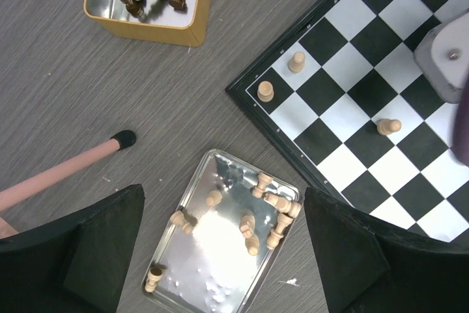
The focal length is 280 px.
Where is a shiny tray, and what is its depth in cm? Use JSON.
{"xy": [213, 276], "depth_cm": 32.5}
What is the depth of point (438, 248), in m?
0.067
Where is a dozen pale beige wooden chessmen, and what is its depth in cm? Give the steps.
Location: (176, 218)
Edge pixels: (173, 213), (191, 231)
Size in the image = √((191 - 173)² + (231 - 213)²) = 25 px
Physical size ≈ 2.8 cm
Depth = focal length × physical size / size in the image = 280 × 2.8 / 25 = 31.4 cm
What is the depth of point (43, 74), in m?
0.340
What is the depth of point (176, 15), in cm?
31.8
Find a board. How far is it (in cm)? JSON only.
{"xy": [395, 174], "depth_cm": 27.8}
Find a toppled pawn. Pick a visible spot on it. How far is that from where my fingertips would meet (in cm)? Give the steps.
Where the fingertips would meet: pixel (221, 192), depth ≈ 14.9 cm
Toppled pawn: pixel (389, 126), depth ≈ 25.4 cm
Ahead = object depth - fingertip depth = 25.4 - 14.9 = 10.5 cm
Right of the fingertips ≈ 15.0 cm
Down from the fingertips ≈ -4.6 cm
Distance = √(ahead² + right² + down²) = √(10.5² + 15.0² + (-4.6)²) = 18.9 cm
